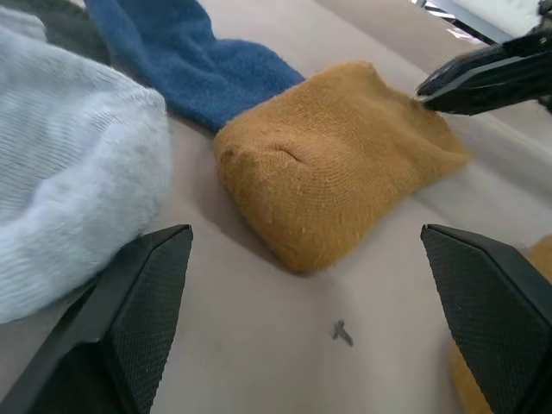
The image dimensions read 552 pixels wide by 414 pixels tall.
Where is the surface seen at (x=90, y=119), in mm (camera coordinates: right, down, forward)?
(-48, -24, 89)

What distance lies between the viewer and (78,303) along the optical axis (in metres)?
0.06

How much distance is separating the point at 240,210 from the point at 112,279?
7.0 cm

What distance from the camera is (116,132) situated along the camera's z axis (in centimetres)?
7.9

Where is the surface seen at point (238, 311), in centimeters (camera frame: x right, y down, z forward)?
(-1.1, 3.2, 10.6)

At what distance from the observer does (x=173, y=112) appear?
162mm

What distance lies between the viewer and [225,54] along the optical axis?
0.19 m

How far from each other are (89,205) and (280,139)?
79mm

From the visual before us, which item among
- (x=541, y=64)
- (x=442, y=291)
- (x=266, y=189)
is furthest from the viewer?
(x=541, y=64)

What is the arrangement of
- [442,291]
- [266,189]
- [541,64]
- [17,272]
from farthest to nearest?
[541,64] → [266,189] → [442,291] → [17,272]

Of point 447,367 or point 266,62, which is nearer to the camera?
point 447,367

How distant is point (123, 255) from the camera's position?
74 mm

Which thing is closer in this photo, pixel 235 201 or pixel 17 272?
pixel 17 272

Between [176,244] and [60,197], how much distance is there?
0.095 feet

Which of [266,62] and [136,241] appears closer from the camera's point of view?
[136,241]

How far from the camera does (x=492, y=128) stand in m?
0.28

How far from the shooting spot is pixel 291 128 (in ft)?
0.47

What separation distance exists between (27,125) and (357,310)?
117 millimetres

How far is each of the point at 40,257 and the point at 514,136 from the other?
33.9cm

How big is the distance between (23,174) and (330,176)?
0.09 meters

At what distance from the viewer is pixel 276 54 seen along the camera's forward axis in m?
0.20

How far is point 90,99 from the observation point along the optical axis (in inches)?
3.74

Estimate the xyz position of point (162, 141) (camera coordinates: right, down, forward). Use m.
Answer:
(-0.027, -0.016, 0.081)
